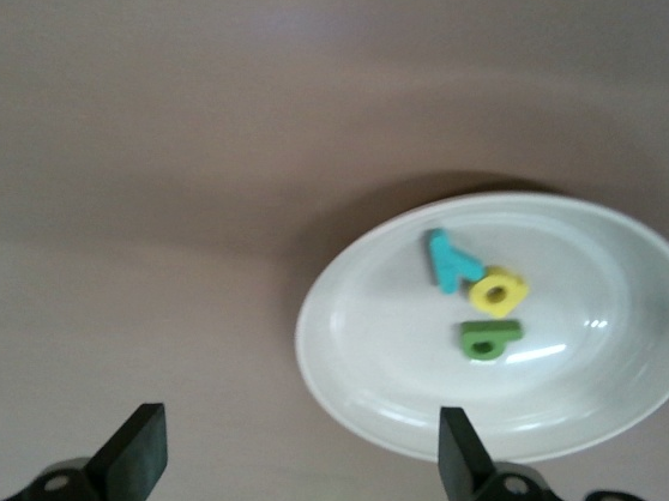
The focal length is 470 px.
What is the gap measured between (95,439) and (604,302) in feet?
1.28

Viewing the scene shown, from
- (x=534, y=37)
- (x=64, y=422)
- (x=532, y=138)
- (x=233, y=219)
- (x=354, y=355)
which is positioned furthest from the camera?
(x=64, y=422)

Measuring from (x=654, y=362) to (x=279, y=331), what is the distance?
0.674 feet

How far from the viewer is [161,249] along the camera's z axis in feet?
0.83

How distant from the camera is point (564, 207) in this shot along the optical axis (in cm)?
19.1

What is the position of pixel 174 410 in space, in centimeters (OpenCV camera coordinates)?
(-11.9, 11.9, 34.5)

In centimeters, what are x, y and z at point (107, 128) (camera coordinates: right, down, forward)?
(-10.6, -5.7, 21.5)

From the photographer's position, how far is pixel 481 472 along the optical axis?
0.11m

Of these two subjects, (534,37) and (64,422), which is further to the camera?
(64,422)

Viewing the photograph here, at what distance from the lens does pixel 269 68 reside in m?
0.19

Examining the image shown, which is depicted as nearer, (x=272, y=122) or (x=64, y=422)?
(x=272, y=122)

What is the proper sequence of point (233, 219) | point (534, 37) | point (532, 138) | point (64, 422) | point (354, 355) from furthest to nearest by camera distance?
point (64, 422) → point (354, 355) → point (233, 219) → point (532, 138) → point (534, 37)

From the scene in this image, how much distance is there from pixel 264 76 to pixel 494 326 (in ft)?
0.56

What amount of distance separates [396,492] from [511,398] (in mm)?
152

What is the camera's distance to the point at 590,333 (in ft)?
0.81

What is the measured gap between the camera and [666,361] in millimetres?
235

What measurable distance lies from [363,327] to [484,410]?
0.346ft

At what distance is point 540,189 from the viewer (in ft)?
0.69

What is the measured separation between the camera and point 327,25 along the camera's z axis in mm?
179

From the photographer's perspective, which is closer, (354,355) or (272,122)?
(272,122)

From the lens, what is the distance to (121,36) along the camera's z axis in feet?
0.62

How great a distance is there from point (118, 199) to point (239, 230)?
0.210ft

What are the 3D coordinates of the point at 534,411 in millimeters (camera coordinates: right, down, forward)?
(124, 100, 287)
